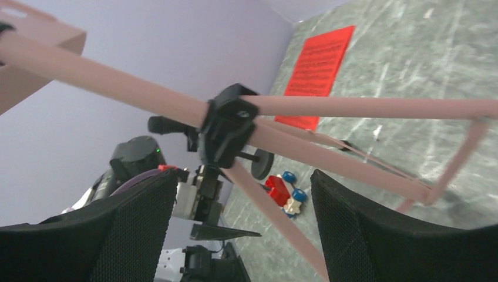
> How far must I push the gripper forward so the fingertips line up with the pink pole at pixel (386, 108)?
4.1 cm
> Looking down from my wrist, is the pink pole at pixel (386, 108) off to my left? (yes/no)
no
